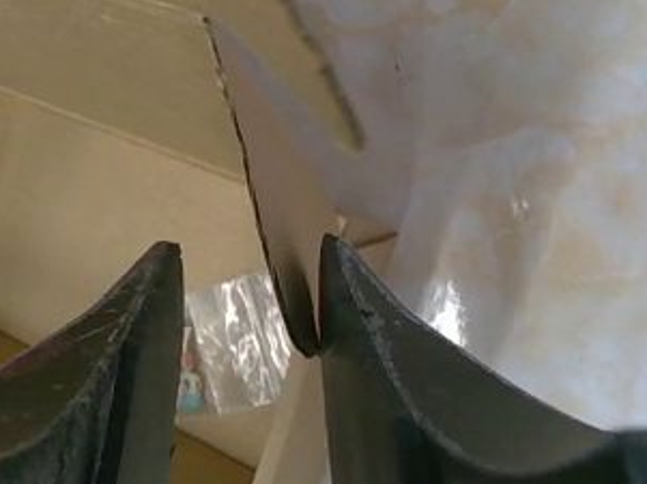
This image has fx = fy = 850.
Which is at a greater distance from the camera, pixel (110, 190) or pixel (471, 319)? I think pixel (110, 190).
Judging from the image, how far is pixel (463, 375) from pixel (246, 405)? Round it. They're about 19 centimeters apart.
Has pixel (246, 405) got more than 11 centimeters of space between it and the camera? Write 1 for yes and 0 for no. 1
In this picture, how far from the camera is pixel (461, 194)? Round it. Maybe 25 centimeters.
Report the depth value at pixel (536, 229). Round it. The depth is 25 centimeters.
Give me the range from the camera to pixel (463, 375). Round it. Roughly 9 centimeters from the viewpoint.
